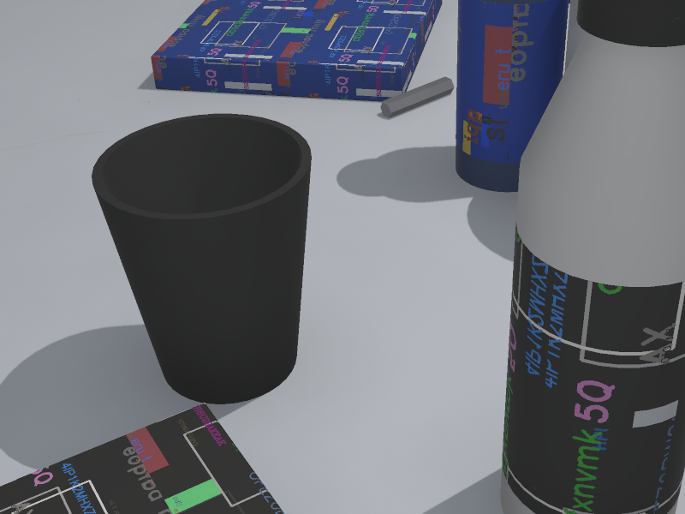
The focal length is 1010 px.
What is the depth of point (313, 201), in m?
0.458
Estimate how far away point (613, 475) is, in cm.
26.1
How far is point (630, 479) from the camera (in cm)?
26.3
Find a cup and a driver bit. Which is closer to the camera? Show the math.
Cup: at (217, 261), depth ~ 30.5 cm
Driver bit: at (417, 97), depth ~ 52.9 cm
Depths: 30.5 < 52.9
Closer: cup
